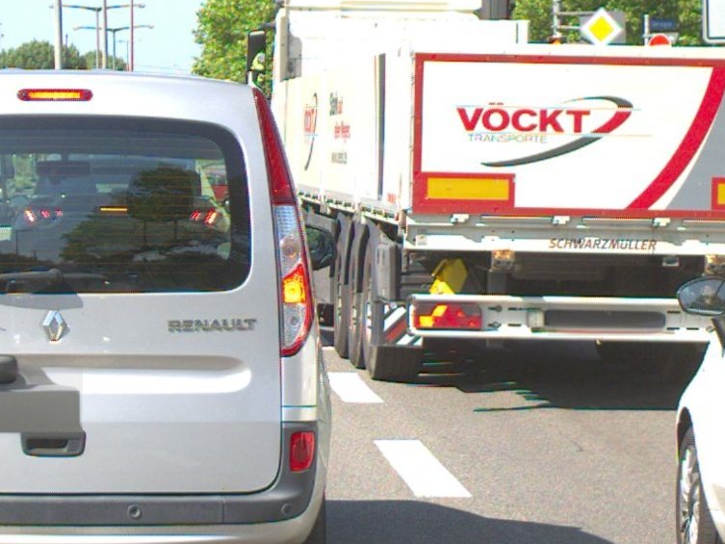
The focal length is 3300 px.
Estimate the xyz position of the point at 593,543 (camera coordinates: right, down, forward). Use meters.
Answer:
(0.92, 1.07, 13.22)

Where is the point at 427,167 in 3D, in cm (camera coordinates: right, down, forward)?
(39, -63, 1984)

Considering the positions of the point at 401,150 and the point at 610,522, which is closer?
the point at 610,522

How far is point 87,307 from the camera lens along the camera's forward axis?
32.4 feet

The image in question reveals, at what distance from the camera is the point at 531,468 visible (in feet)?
53.7

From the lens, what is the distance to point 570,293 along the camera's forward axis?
2442cm

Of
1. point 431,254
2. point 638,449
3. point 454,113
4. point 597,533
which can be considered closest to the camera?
point 597,533

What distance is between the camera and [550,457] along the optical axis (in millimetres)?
17043

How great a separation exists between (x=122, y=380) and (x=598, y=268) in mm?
12245

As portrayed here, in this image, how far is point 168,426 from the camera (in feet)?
32.6

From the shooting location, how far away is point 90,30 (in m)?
77.0

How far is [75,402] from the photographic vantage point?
1016cm

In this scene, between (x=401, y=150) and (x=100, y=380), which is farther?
(x=401, y=150)

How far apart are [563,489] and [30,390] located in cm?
579

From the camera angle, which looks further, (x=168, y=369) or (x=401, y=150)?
(x=401, y=150)

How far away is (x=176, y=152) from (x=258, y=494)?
2.35 metres

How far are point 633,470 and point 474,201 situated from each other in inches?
147

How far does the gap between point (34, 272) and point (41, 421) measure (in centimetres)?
61

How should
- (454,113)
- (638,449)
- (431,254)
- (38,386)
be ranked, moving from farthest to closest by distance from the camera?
(431,254), (454,113), (638,449), (38,386)

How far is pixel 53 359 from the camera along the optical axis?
391 inches

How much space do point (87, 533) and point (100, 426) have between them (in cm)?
33

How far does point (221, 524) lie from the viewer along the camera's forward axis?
9924 mm

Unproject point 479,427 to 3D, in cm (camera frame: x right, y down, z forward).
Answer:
(66, 88, 1892)
